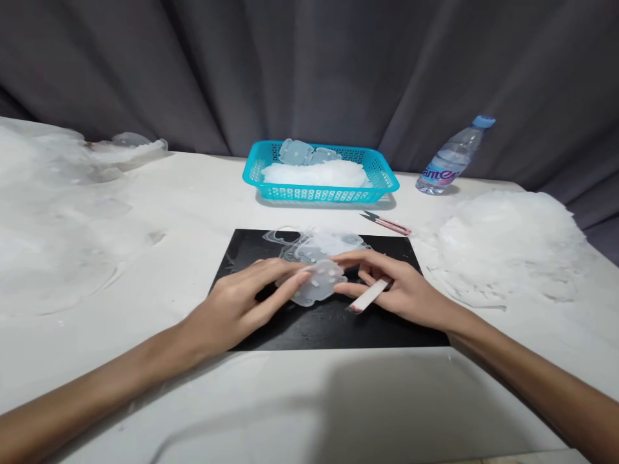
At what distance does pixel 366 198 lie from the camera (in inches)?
15.80

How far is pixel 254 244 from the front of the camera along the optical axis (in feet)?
1.08

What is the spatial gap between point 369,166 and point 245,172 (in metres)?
0.28

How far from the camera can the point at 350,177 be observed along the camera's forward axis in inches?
16.20

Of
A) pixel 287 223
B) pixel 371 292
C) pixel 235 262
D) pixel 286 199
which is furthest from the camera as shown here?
pixel 286 199

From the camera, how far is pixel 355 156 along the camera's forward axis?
0.48 meters

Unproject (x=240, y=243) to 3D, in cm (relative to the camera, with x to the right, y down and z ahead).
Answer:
(-10.3, 2.4, 32.5)

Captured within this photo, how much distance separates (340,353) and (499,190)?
402mm

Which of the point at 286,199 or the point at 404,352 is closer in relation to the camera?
the point at 404,352

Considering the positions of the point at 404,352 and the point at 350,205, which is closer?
the point at 404,352

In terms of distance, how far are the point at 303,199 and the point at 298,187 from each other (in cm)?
4.1

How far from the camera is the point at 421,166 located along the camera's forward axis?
0.51 metres

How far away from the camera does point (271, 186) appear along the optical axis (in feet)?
1.18

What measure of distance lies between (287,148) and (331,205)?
20.1 centimetres

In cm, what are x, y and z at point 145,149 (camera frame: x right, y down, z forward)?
(-32.8, -22.0, 44.9)

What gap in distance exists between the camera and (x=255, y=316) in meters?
0.19

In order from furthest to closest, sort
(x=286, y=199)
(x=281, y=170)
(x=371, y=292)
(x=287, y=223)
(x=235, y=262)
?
(x=281, y=170), (x=286, y=199), (x=287, y=223), (x=235, y=262), (x=371, y=292)

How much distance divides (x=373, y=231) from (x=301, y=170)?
22.4cm

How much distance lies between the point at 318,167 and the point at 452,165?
0.28 meters

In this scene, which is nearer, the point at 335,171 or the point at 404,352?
the point at 404,352

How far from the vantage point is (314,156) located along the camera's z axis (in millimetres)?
475

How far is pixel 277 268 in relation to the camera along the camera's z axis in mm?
194

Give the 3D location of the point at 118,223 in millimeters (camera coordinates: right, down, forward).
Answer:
(-284, -17, 338)
